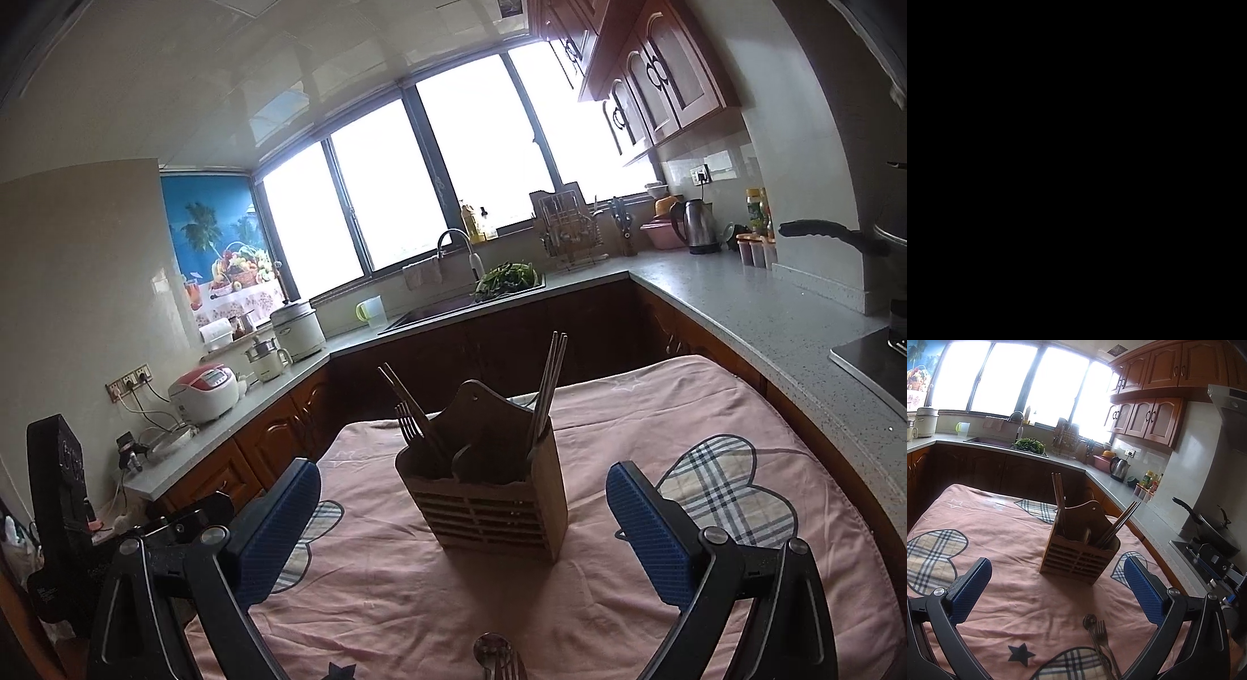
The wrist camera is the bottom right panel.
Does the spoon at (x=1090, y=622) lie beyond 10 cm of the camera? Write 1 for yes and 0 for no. 1
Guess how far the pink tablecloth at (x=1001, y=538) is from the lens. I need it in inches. 15.5 in
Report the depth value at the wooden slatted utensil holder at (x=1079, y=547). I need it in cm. 32.3 cm
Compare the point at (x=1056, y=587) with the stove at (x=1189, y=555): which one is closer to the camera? the point at (x=1056, y=587)
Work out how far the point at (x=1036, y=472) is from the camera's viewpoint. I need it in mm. 1346 mm
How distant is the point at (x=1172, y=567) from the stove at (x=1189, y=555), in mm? 180 mm
